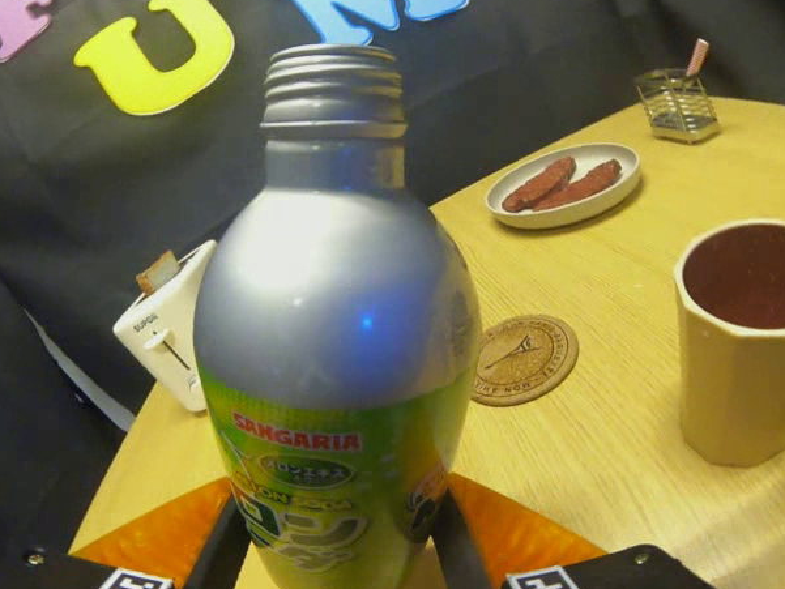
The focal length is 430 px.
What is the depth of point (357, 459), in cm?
8.2
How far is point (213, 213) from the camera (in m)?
0.71
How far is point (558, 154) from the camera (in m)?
0.51
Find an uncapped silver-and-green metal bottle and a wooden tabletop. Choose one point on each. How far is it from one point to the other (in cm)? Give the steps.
Uncapped silver-and-green metal bottle: pixel (335, 346), depth: about 7.3 cm
Wooden tabletop: pixel (644, 438), depth: about 18.5 cm
Gap in the image plane: about 18.4 cm
Depth gap = 18.5 - 7.3 = 11.2 cm
Straight-line distance = sqrt(gap in the image plane^2 + depth gap^2) = sqrt(18.4^2 + 11.2^2) = 21.5 cm
